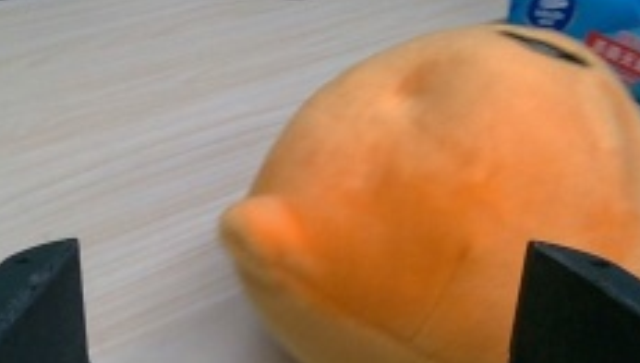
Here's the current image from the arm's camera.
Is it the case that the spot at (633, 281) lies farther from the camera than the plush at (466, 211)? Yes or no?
no

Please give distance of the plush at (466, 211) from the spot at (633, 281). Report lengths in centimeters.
6.5 centimeters

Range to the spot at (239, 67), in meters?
0.383 meters

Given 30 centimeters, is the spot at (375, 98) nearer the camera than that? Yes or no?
yes

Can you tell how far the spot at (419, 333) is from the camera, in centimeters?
15.2 centimeters

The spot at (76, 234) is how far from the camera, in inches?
9.7 inches

